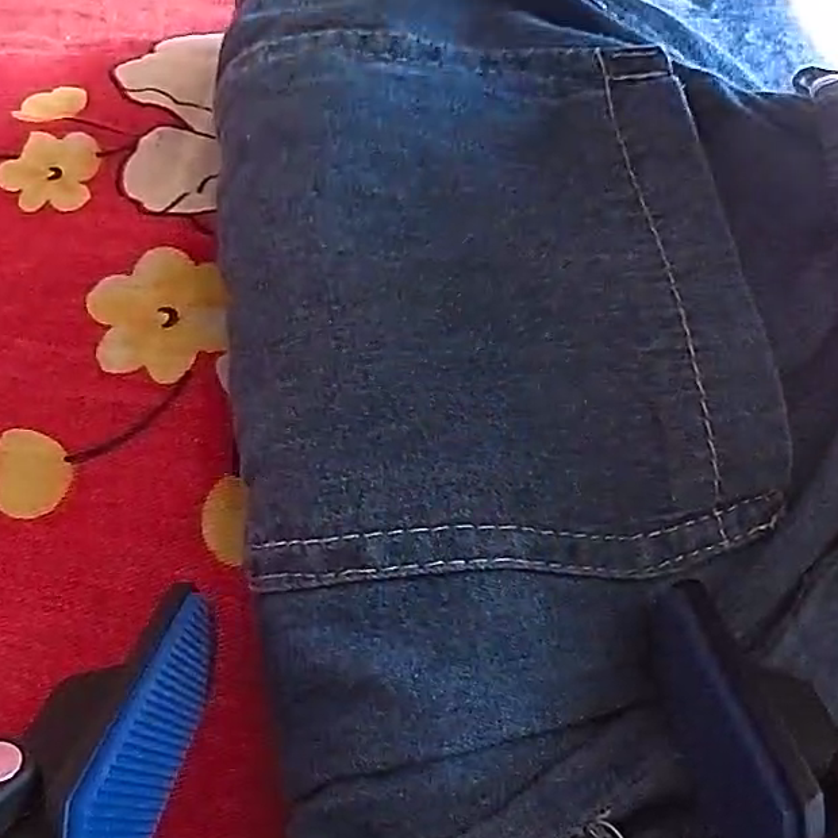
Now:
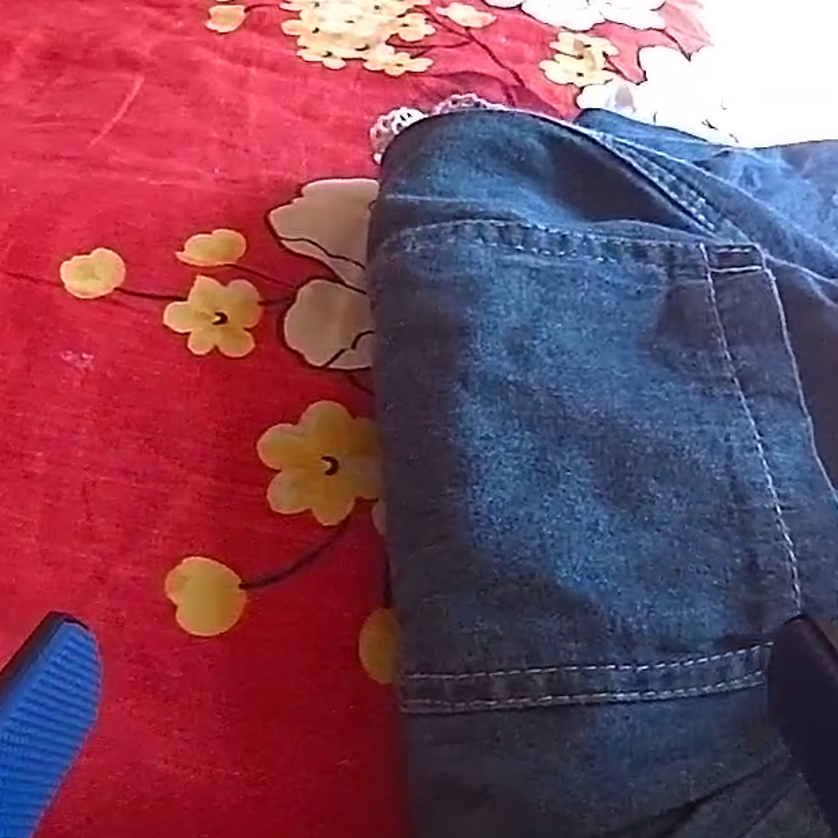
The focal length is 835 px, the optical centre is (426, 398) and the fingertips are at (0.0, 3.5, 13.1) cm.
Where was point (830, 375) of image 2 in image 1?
[752, 195]
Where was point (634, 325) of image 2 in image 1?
[519, 138]
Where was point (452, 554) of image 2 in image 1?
[309, 390]
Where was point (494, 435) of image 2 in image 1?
[354, 250]
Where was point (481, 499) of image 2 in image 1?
[342, 321]
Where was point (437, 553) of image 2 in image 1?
[290, 390]
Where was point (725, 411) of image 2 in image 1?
[625, 235]
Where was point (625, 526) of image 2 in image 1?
[510, 364]
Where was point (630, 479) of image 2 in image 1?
[516, 310]
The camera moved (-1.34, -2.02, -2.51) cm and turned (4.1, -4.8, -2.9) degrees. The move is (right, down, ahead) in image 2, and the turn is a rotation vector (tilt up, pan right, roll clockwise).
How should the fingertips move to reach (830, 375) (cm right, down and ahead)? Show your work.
In image 1: (752, 195)
Lens distortion: too large to triangulate
Depth ~ 16.1 cm
Right of the camera ~ 8.5 cm
Down from the camera ~ -0.5 cm
Offset = (right, down, depth) - fingertips = (8.5, -0.5, 16.1) - (0.0, 3.5, 13.1) = (8.5, -4.0, 3.0) cm
If I closed now, would that point be between the fingertips? no
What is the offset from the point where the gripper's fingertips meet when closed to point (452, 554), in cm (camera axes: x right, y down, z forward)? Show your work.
In image 1: (309, 390)
Lens distortion: small
Without the rotation = (309, 390) rotated by (-4.1, 4.8, 2.9) degrees = (379, 446)
Shift in y = 446 - 554 = -108 px
Pixels from centre = 446 - 398 = 48 px
Depth = (focal length * move down - pixels from centre * move ahead) / shift = (835 * (-2.02) - 48 * (-2.51)) / (-108) = (-1686.7 - (-120.48)) / (-108) = -1566.22 / (-108) = 14.5 cm
Right of the camera = (x - centre x) * depth / focal length = (452 - 426) * 14.5 / 835 = 0.5 cm
Down from the camera = (y - centre y) * depth / focal length = (554 - 398) * 14.5 / 835 = 2.7 cm
Offset = (right, down, depth) - fingertips = (0.5, 2.7, 14.5) - (0.0, 3.5, 13.1) = (0.5, -0.8, 1.4) cm
If I closed now, would that point be between the fingertips? no
